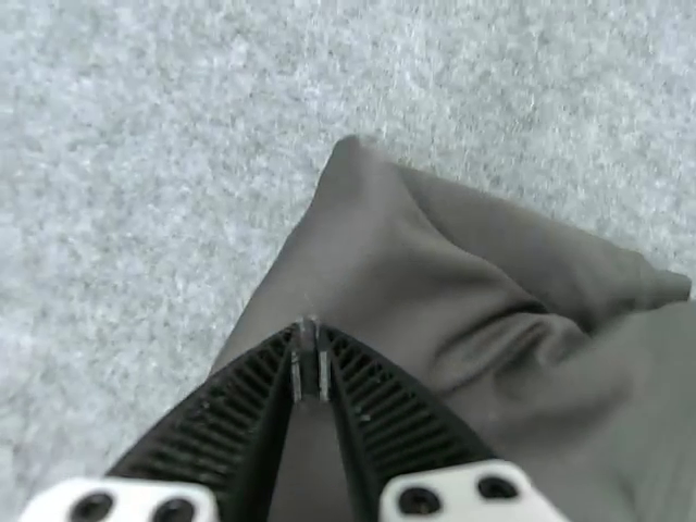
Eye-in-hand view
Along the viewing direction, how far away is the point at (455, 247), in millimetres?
153mm
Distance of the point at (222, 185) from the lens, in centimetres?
14.1cm
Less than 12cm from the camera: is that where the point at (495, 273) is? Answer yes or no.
No
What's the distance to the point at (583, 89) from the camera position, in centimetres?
16.6cm
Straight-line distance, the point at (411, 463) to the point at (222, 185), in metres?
0.092m
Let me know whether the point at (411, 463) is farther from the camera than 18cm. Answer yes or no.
No
